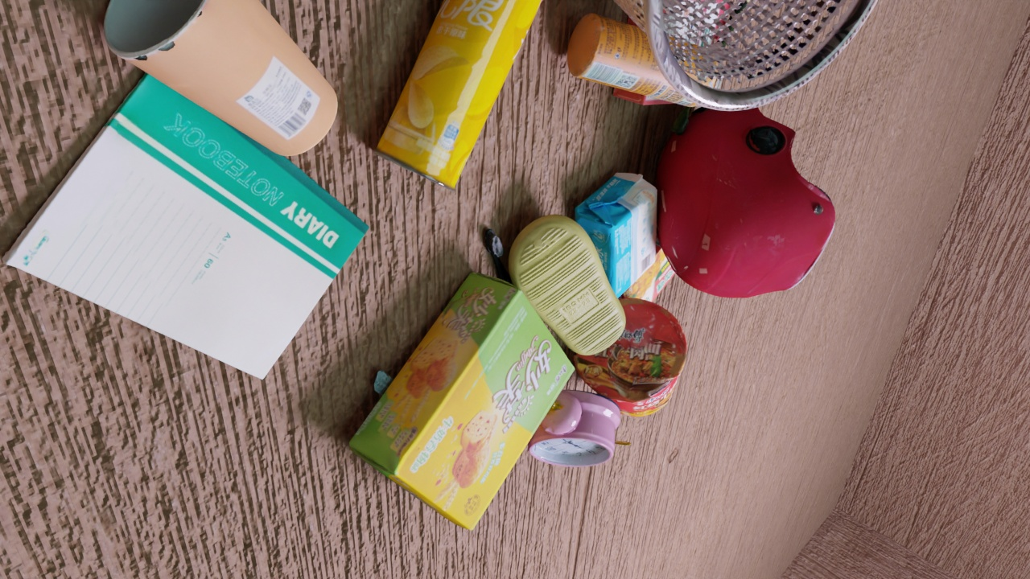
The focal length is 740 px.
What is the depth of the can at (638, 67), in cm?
70.5
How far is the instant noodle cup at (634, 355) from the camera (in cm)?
94.3
